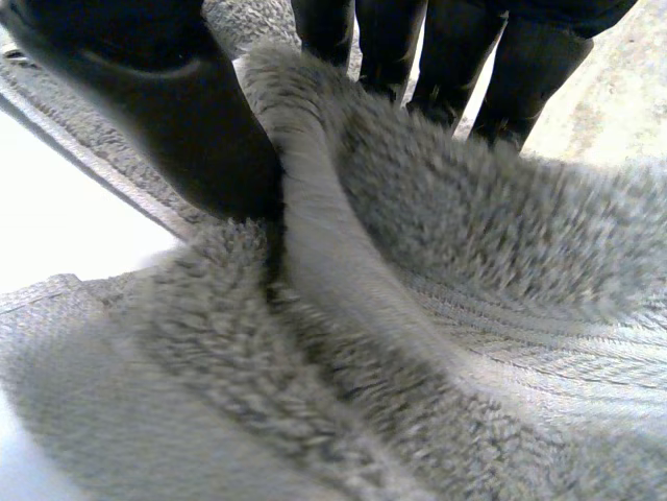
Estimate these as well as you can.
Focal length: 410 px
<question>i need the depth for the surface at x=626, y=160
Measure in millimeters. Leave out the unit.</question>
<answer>508</answer>
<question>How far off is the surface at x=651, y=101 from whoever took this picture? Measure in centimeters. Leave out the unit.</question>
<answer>48.5</answer>
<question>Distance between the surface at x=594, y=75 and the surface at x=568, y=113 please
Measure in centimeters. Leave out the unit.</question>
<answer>5.0</answer>
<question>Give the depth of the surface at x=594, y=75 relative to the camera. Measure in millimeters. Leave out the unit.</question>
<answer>515</answer>
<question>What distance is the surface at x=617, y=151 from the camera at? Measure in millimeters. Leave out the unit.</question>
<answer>511</answer>
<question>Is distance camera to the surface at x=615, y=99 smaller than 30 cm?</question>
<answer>No</answer>
